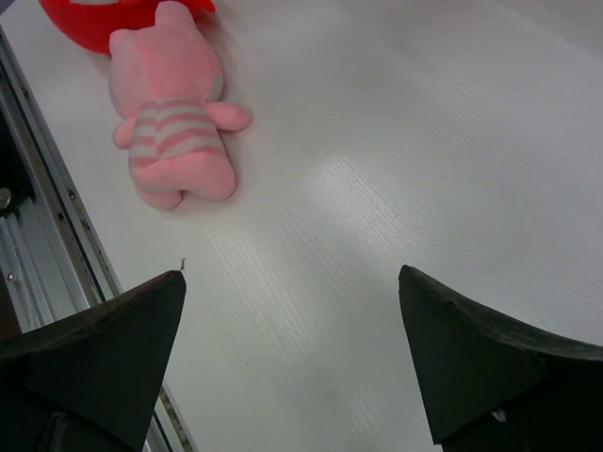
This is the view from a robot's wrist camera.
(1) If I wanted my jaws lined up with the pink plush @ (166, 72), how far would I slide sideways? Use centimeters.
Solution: Maybe 11.8 centimeters left.
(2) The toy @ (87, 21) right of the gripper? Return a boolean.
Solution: False
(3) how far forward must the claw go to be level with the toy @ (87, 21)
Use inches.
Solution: 13.7 inches.
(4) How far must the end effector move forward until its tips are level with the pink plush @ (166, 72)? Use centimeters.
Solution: Roughly 24.4 centimeters.
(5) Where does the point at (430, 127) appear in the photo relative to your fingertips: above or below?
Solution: In the photo, the point at (430, 127) is above the fingertips.
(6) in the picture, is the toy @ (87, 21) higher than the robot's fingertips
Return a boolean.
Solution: True.
